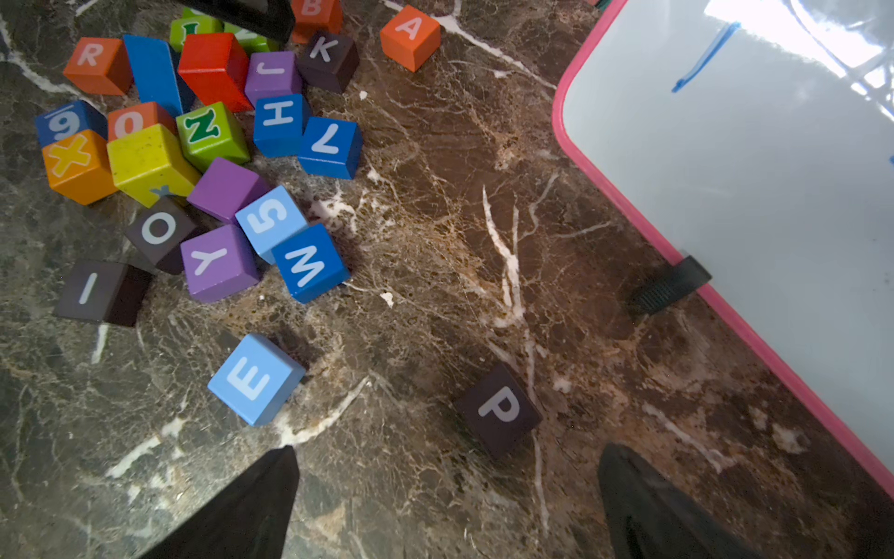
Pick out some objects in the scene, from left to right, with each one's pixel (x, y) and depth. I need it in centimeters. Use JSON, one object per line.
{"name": "yellow block", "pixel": [77, 166], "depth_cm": 17.7}
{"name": "black letter block", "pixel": [95, 291], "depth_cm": 16.1}
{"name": "orange letter block", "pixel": [96, 66], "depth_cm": 20.4}
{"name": "yellow block", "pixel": [147, 164], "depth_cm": 16.5}
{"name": "light blue block", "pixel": [153, 63], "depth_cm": 19.7}
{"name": "green letter block", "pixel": [207, 134], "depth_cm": 18.2}
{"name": "red block", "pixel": [214, 66], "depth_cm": 18.4}
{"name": "purple letter block", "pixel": [219, 263], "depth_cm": 16.4}
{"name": "purple letter block", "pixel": [226, 187], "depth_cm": 17.7}
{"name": "light blue block", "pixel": [255, 380], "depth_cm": 14.8}
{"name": "light blue block", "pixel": [274, 218], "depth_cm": 17.2}
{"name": "purple letter block", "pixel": [275, 74], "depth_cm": 20.1}
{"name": "light blue block", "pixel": [281, 122], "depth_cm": 19.0}
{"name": "light blue block", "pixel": [310, 265], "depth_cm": 16.4}
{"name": "light blue block", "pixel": [329, 147], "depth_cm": 18.4}
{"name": "orange letter block", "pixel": [412, 36], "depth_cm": 20.8}
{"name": "black letter block", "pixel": [499, 412], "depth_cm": 14.3}

